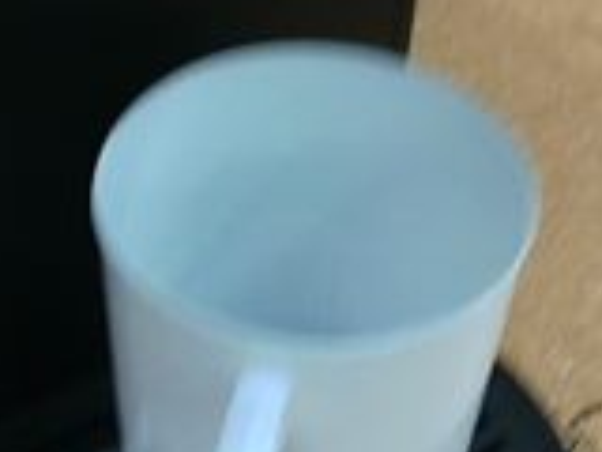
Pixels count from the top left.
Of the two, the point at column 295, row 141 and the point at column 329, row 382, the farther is the point at column 295, row 141.
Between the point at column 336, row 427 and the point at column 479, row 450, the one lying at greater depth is the point at column 479, row 450.
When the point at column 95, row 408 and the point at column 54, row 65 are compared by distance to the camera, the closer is the point at column 54, row 65.
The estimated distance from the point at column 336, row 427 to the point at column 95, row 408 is 3.7 in.
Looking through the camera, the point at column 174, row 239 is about 9.0 in away.
